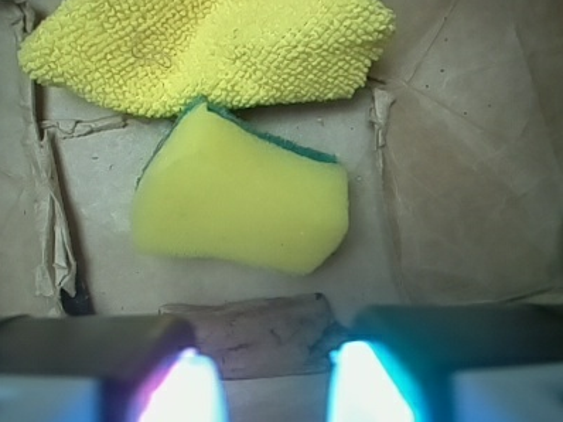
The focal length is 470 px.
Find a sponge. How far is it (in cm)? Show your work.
Pixel: (231, 193)
Edge pixels: (234, 259), (252, 130)
Apparent span = sqrt((252 - 234)**2 + (259 - 130)**2) = 130 px
Actual span ~ 3.7 cm
Distance from the camera = focal length * actual span / apparent span = 470 * 3.7 / 130 = 13.4 cm
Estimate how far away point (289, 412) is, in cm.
15.4
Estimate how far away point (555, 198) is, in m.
0.14
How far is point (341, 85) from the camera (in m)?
0.13
